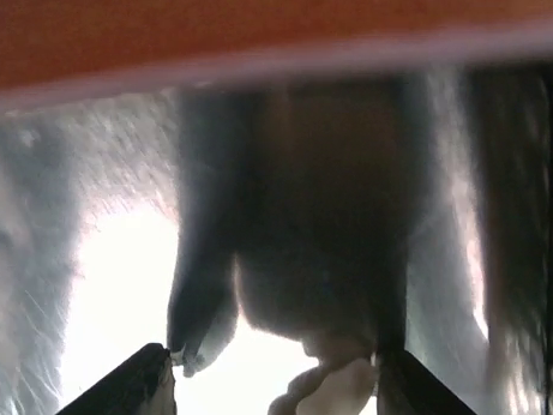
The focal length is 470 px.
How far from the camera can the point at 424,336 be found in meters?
0.10

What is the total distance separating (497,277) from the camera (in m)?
0.09

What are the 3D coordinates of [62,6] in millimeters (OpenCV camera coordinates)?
(-39, -36, 84)

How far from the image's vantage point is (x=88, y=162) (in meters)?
0.09

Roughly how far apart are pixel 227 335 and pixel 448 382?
1.87 inches

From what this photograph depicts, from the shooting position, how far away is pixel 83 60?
8.6 centimetres

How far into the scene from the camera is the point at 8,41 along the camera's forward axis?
0.283 ft

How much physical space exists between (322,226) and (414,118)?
0.03 metres

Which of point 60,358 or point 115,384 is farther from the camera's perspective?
point 60,358

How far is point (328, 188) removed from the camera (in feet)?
0.29

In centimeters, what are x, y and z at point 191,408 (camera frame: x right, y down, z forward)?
(-1.9, 4.5, 10.5)

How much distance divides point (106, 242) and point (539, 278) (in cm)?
8.5

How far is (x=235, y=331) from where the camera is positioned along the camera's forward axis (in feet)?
0.32

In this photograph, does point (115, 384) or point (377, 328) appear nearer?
point (115, 384)

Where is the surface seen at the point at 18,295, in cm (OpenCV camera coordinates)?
(-5.6, 1.9, 10.1)

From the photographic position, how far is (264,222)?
0.299 ft

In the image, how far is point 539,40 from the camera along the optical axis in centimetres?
7.7

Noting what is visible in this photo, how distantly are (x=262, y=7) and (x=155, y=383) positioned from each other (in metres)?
0.07

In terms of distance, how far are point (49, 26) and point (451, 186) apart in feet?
0.26

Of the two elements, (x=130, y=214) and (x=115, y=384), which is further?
(x=130, y=214)
